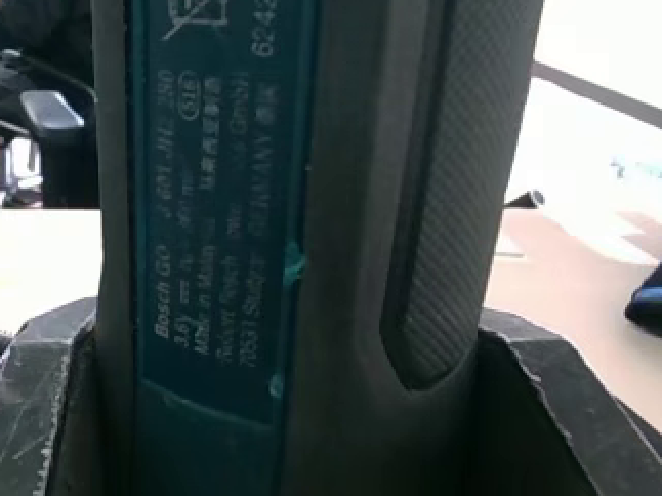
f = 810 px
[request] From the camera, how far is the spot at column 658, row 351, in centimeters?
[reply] Roughly 60.0 centimeters from the viewpoint.
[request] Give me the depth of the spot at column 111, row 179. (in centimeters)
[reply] Approximately 6.4 centimeters.
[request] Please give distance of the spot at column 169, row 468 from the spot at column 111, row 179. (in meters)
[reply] Roughly 0.027 meters.
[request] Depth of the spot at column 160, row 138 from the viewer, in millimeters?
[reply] Looks like 61 millimeters.
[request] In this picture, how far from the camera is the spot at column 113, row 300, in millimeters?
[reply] Roughly 68 millimeters.
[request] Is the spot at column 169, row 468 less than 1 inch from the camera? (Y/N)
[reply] N
